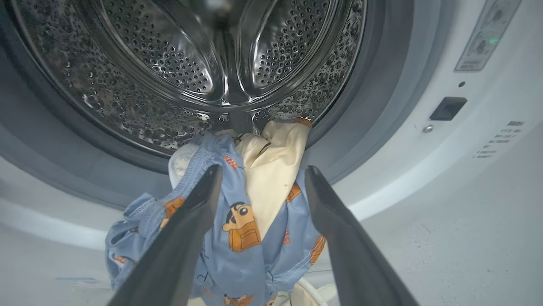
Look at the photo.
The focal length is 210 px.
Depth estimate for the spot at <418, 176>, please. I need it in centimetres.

Maybe 23.2 cm.

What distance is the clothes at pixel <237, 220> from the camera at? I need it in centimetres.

Roughly 21.3 cm.

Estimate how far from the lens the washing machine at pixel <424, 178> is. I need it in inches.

That's 9.0 in.

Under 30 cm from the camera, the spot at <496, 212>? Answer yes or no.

No

